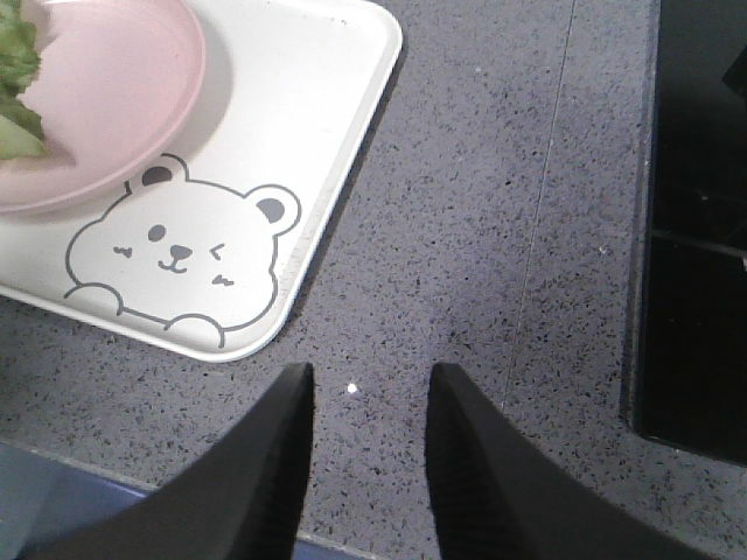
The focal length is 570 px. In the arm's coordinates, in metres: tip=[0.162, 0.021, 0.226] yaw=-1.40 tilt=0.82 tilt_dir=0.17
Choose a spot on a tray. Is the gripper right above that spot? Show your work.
Tray: pixel (184, 261)
Spot straight below the gripper: (362, 473)
Gap right in the image ≈ -0.094 m
Gap up in the image ≈ 0.103 m
Image right, in the arm's axes = (cos(yaw), sin(yaw)) = (cos(-1.40), sin(-1.40)) = (0.170, -0.985)
Image up, in the arm's axes = (-sin(yaw), cos(yaw)) = (0.985, 0.170)
Move = gap right × image right + gap up × image up = -0.094 × (0.170, -0.985) + 0.103 × (0.985, 0.170) = (0.085, 0.110) m
New position = tip + move = (0.162, 0.021) + (0.085, 0.110) = (0.247, 0.131) m
Length of the move = √(0.085² + 0.110²) = 0.139 m
Lined up (within 0.02 m)? 0.139 ≥ 0.02, so no
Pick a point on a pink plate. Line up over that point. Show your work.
Pink plate: pixel (114, 90)
Spot straight below the gripper: (362, 473)
Gap right in the image ≈ -0.156 m
Gap up in the image ≈ 0.222 m
Image right, in the arm's axes = (cos(yaw), sin(yaw)) = (cos(-1.40), sin(-1.40)) = (0.170, -0.985)
Image up, in the arm's axes = (-sin(yaw), cos(yaw)) = (0.985, 0.170)
Move = gap right × image right + gap up × image up = -0.156 × (0.170, -0.985) + 0.222 × (0.985, 0.170) = (0.192, 0.191) m
New position = tip + move = (0.162, 0.021) + (0.192, 0.191) = (0.354, 0.212) m
Length of the move = √(0.192² + 0.191²) = 0.271 m
Lined up already (within 0.02 m)? 0.271 ≥ 0.02, so no
